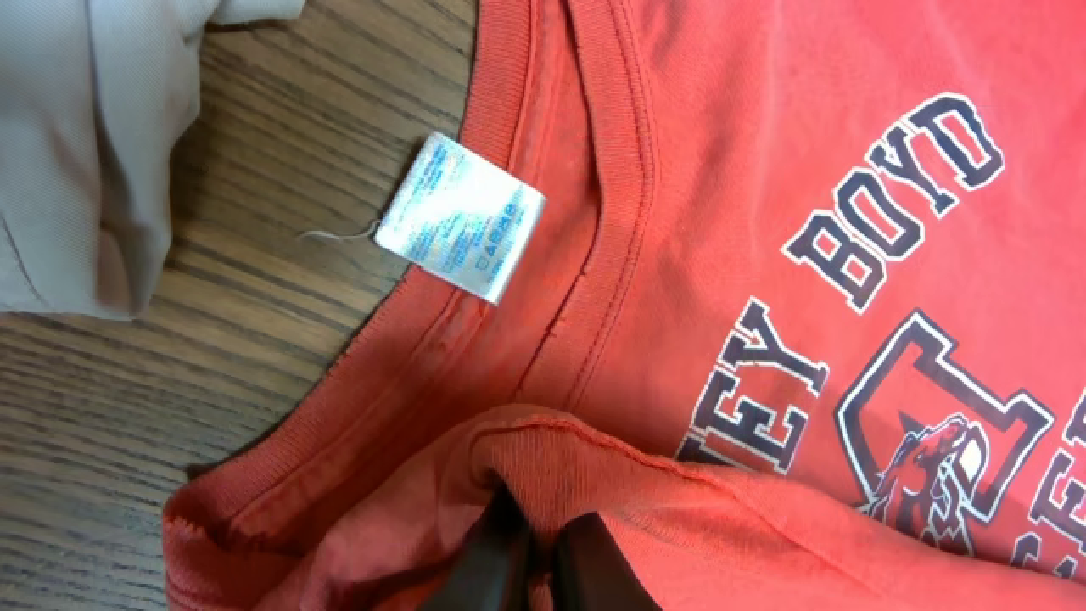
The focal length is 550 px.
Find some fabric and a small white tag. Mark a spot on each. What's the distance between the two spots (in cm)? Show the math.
Fabric: at (99, 67), depth: about 9.3 cm
Small white tag: at (459, 223), depth: about 14.6 cm
Offset in the image plane: about 5.6 cm
Depth offset = 14.6 - 9.3 = 5.3 cm
Total distance = sqrt(offset in the image plane^2 + depth offset^2) = sqrt(5.6^2 + 5.3^2) = 7.7 cm
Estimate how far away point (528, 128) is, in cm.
15.1
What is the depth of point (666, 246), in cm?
16.8
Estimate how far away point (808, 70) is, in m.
0.177
